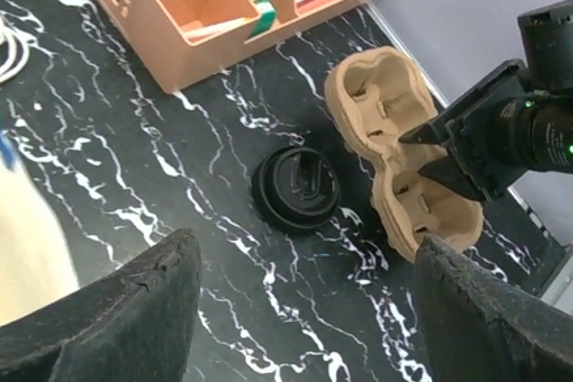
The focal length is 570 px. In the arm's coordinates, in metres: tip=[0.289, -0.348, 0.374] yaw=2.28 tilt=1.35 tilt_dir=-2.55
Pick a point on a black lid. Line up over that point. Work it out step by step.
Black lid: at (295, 186)
Where the gripper would land: (101, 372)
Gap right in the picture ≈ 0.148 m
Gap up in the picture ≈ 0.176 m
Picture right, in the arm's axes = (cos(yaw), sin(yaw)) = (cos(2.28), sin(2.28)) = (-0.651, 0.759)
Picture up, in the arm's axes = (-sin(yaw), cos(yaw)) = (-0.759, -0.651)
Move = gap right × picture right + gap up × picture up = 0.148 × (-0.651, 0.759) + 0.176 × (-0.759, -0.651) = (-0.230, -0.002) m
Target = tip + move = (0.289, -0.348) + (-0.230, -0.002) = (0.059, -0.350) m
Length of the move = √((-0.230)² + (-0.002)²) = 0.230 m
Lined up already (within 0.02 m)? 0.230 ≥ 0.02, so no
